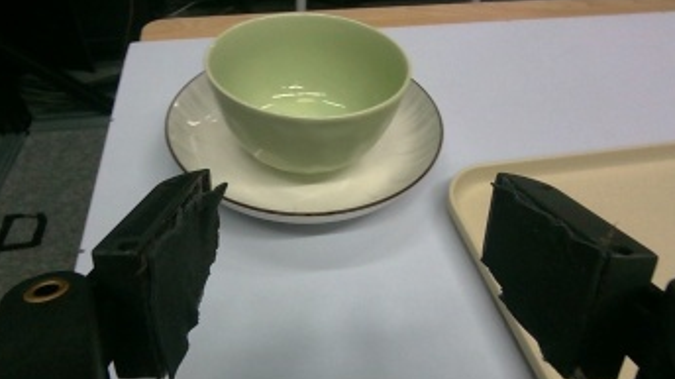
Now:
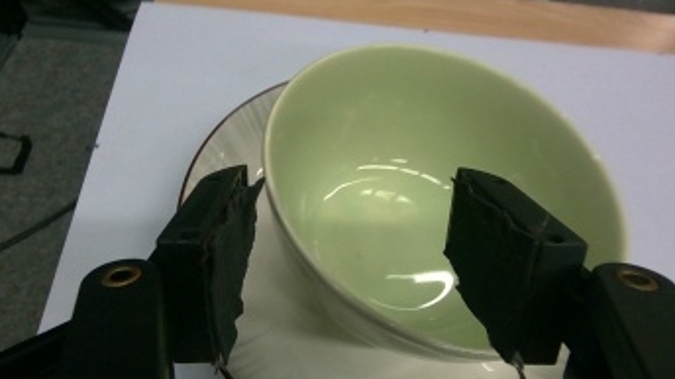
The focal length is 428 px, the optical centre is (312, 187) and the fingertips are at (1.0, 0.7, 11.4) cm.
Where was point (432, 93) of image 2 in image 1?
[319, 41]
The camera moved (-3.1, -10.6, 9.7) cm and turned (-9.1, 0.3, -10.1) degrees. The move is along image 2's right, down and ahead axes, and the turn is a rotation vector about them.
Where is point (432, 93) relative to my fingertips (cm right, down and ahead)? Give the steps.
In image 1: (319, 41)
Lens distortion: small
With the camera's turn undone = (319, 41) rotated by (9.1, -0.3, 10.1) degrees = (351, -36)
Shift in y = -36 - 93 = -129 px
Pixels from centre = -36 - 187 = -223 px
Depth = (focal length * move down - pixels from centre * move ahead) / shift = (428 * (-10.6) - (-223) * 9.7) / (-129) = (-4536.8 - (-2163.1)) / (-129) = -2373.7 / (-129) = 18.4 cm
Right of the camera = (x - centre x) * depth / focal length = (432 - 312) * 18.4 / 428 = 5.2 cm
Down from the camera = (y - centre y) * depth / focal length = (93 - 187) * 18.4 / 428 = -4.0 cm
From the fingertips = (right, down, depth) - fingertips = (5.2, -4.0, 18.4) - (1.0, 0.7, 11.4) = (4.2, -4.7, 7.0) cm
Would the fingertips close on that exact spot? no
